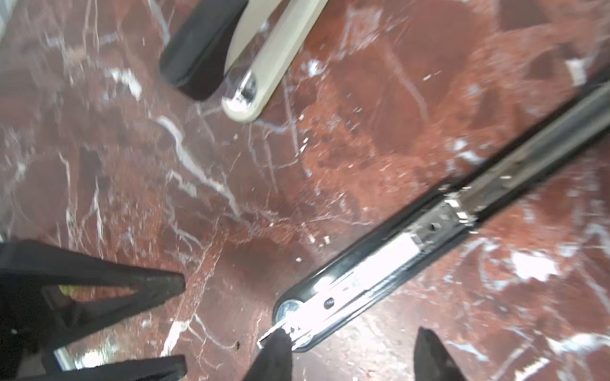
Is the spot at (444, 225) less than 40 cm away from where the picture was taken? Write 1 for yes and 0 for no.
1

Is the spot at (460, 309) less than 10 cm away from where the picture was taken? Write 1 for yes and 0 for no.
0

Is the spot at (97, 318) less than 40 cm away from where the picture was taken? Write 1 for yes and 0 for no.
1

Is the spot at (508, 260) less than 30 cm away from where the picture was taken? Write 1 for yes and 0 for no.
1

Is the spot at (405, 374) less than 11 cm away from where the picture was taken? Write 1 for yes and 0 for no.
0

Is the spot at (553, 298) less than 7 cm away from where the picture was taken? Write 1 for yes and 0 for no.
0

